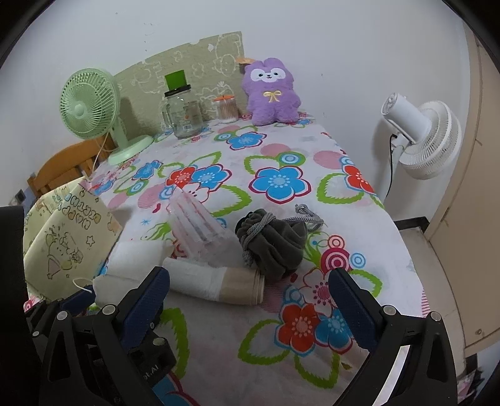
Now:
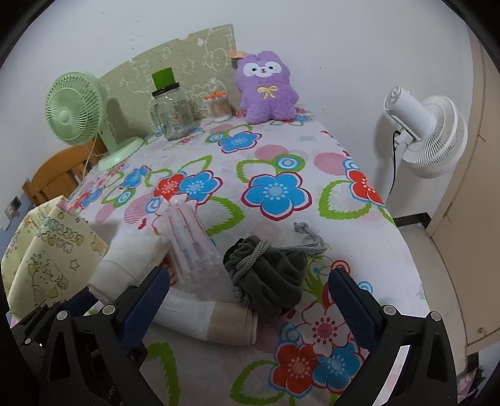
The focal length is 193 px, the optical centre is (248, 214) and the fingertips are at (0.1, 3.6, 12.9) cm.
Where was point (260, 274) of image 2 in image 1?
[268, 238]
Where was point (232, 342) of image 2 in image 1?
[242, 302]
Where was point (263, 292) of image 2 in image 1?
[270, 252]
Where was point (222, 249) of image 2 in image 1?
[232, 226]
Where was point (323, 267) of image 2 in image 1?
[320, 240]
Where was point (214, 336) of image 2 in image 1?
[225, 297]
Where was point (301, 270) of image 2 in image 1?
[302, 236]
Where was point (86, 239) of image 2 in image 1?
[103, 218]
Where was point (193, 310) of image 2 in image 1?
[206, 273]
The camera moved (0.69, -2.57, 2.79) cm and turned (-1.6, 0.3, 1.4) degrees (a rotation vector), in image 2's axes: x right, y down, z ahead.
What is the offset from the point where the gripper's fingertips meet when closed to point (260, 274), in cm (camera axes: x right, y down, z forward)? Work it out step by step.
In image 1: (268, 238)
Lens distortion: small
Without the rotation = (268, 238) rotated by (1.6, -0.3, -1.4) degrees = (267, 232)
Parallax in y = 232 - 274 = -42 px
Pixels from centre = 232 - 214 = 18 px
Depth = (focal length · move down - pixels from centre · move ahead) / parallax = (193 · (-2.57) - 18 · 2.79) / (-42) = (-496.01 - 50.22) / (-42) = -546.23 / (-42) = 13.0 cm
Right of the camera ≈ 0.9 cm
Down from the camera ≈ 4.2 cm
From the fingertips = (right, down, depth) - fingertips = (0.9, 4.2, 13.0) - (0.1, 3.6, 12.9) = (0.8, 0.6, 0.1) cm
If I closed now, would that point be between the fingertips? yes
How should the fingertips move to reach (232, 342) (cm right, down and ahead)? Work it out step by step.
In image 1: (242, 302)
Lens distortion: too large to triangulate
Depth ≈ 11.2 cm
Right of the camera ≈ -1.1 cm
Down from the camera ≈ 8.9 cm
From the fingertips = (right, down, depth) - fingertips = (-1.1, 8.9, 11.2) - (0.1, 3.6, 12.9) = (-1.2, 5.3, -1.7) cm
If I closed now, would that point be between the fingertips? no
